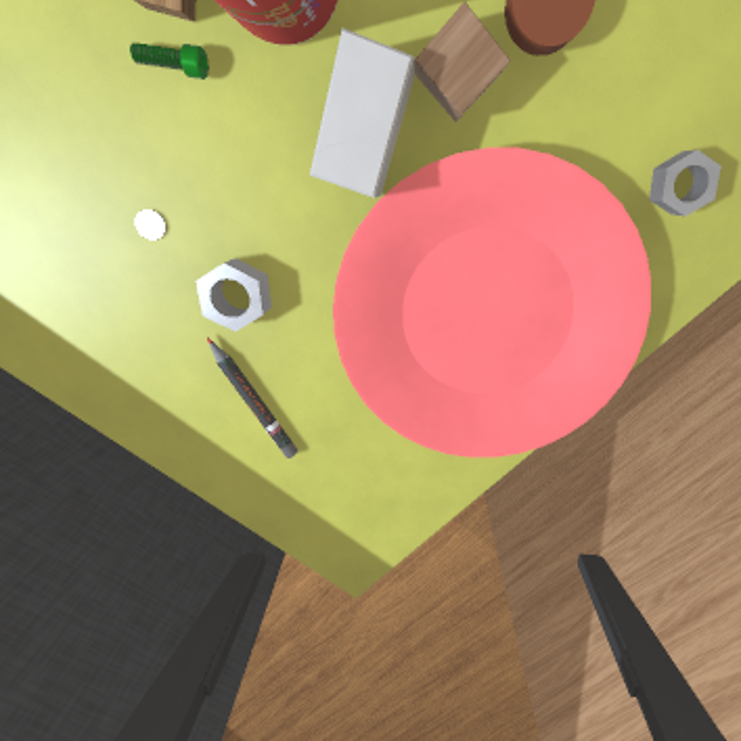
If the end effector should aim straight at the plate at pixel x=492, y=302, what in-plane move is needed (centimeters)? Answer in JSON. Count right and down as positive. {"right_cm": 4.8, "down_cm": -2.2}
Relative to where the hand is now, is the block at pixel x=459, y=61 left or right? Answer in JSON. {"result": "right"}
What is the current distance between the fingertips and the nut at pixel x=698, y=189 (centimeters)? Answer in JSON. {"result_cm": 28.3}
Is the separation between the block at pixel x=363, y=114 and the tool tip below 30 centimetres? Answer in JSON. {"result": true}
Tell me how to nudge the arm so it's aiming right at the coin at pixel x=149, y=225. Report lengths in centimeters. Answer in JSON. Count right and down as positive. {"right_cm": -17.3, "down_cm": -7.3}
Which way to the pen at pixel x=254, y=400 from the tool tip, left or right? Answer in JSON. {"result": "left"}
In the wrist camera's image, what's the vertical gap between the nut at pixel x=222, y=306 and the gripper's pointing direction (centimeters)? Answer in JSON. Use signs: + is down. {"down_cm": -2.2}
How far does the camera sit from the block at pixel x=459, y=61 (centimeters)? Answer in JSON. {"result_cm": 23.3}
